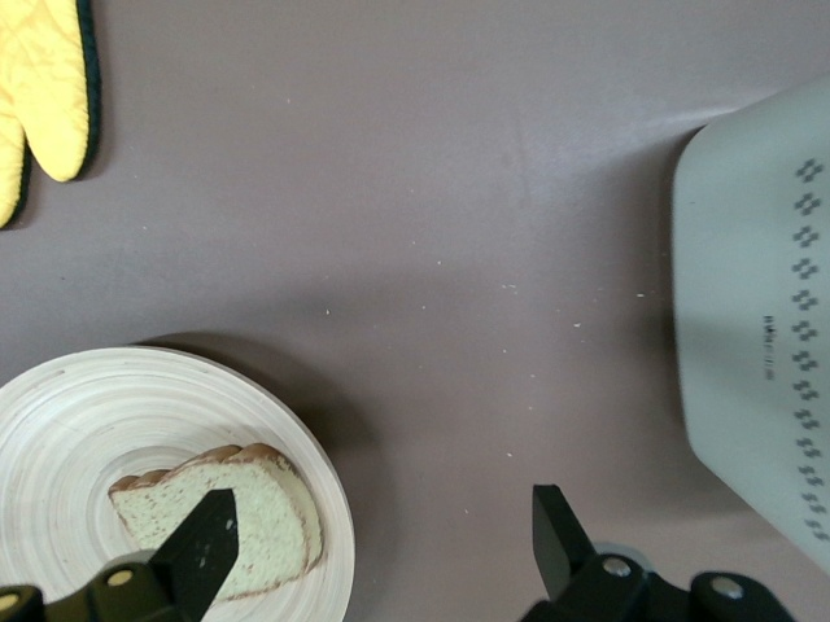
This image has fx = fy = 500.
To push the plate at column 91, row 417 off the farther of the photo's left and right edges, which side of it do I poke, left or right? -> left
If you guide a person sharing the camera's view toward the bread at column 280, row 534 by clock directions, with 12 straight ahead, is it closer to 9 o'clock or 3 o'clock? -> 9 o'clock
